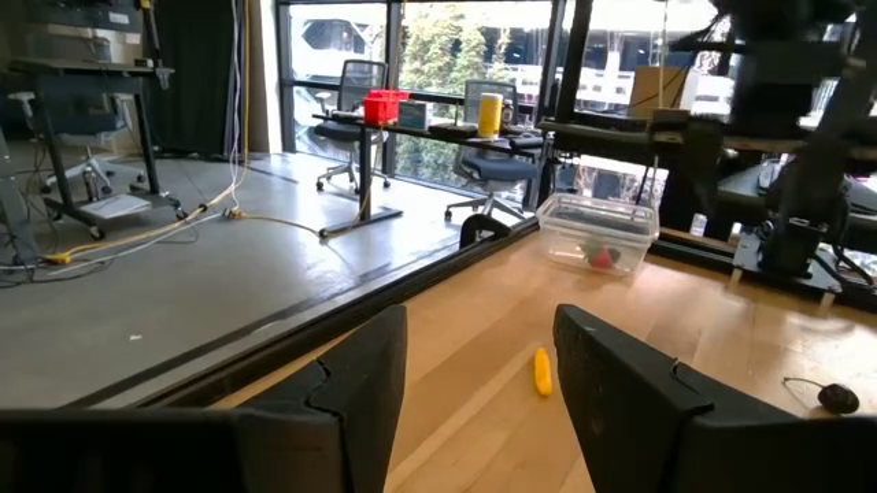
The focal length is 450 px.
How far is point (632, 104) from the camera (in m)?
1.205
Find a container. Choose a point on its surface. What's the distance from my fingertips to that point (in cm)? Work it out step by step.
Where the fingertips would meet: at (483, 328), depth: about 11.0 cm
Container: at (598, 233), depth: about 60.3 cm
Ahead = object depth - fingertip depth = 60.3 - 11.0 = 49.3 cm
Right of the fingertips: about 20.2 cm
Down from the fingertips: about -4.3 cm
Total distance = sqrt(ahead^2 + right^2 + down^2) = sqrt(49.3^2 + 20.2^2 + (-4.3)^2) = 53.5 cm
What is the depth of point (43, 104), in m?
2.539
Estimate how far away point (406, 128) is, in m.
2.413
